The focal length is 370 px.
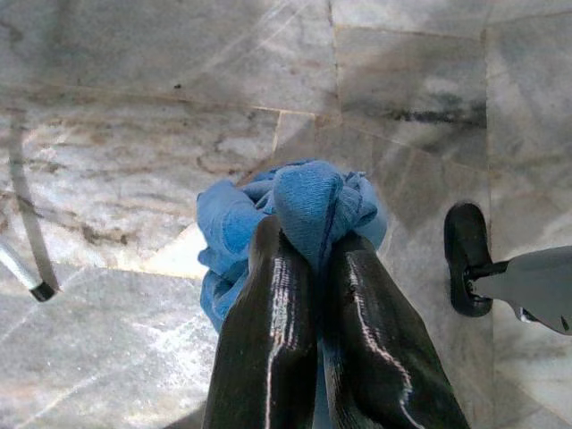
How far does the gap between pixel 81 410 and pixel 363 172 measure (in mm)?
634

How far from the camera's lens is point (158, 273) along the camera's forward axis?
0.622 meters

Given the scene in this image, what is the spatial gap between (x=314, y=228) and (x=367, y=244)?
1.2 centimetres

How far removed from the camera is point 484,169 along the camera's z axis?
0.643 meters

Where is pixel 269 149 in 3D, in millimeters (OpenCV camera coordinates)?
(-34, -113, 630)

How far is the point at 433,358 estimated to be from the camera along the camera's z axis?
6.1 cm

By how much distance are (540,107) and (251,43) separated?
534mm

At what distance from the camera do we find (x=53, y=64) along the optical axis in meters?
0.624

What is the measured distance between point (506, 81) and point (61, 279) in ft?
2.828

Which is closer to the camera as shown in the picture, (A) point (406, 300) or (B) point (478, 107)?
(A) point (406, 300)

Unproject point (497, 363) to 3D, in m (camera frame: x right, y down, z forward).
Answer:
(0.370, 0.264, 0.635)

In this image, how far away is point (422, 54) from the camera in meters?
0.644

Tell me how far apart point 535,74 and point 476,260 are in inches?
14.30

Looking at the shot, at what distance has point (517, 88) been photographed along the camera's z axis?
65.0cm

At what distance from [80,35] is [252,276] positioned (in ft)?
2.418

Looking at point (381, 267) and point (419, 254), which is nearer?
point (381, 267)

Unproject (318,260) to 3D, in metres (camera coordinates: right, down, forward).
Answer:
(0.006, 0.009, 0.072)

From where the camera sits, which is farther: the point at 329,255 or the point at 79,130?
the point at 79,130

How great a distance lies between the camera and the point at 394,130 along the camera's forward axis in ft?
2.093

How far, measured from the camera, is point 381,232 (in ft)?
0.356

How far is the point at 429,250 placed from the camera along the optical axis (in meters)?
0.635
